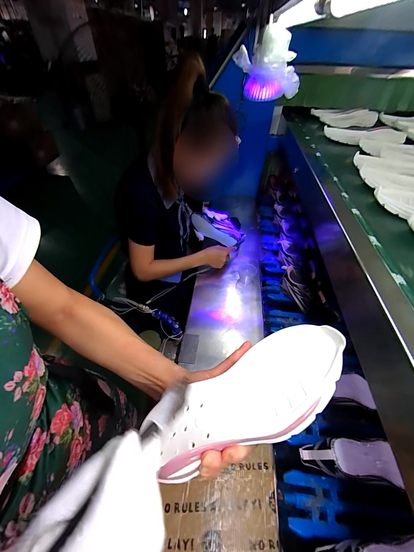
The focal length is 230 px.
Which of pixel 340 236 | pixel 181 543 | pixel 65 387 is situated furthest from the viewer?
pixel 340 236

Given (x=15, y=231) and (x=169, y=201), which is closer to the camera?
(x=15, y=231)

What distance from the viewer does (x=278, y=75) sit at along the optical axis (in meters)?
0.53

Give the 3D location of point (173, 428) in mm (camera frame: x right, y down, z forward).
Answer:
(-37, 170, 251)

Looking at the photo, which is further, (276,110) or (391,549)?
(276,110)

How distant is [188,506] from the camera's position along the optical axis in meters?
0.41

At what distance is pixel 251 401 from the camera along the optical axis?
23.2cm

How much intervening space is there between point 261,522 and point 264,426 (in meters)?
0.36

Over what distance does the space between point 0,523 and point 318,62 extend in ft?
4.46

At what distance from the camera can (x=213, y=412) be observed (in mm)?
246

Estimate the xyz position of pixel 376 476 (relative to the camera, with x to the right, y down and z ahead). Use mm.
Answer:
(326, 387, 434)

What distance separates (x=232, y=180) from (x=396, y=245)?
777 mm

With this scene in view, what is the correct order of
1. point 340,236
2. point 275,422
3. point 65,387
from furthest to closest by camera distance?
1. point 340,236
2. point 65,387
3. point 275,422

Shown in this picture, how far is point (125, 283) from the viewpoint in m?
1.07

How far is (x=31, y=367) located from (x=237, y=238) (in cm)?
78.6

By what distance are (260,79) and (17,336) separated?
690mm

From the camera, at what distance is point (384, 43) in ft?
2.43

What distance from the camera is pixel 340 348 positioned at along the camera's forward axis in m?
0.22

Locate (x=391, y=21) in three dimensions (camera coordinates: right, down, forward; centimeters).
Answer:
(53.7, -73.9, 65.4)

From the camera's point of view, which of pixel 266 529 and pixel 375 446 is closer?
pixel 266 529

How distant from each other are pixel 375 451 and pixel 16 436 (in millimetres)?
617

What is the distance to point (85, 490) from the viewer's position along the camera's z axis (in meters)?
0.17

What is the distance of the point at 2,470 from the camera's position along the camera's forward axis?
180 millimetres
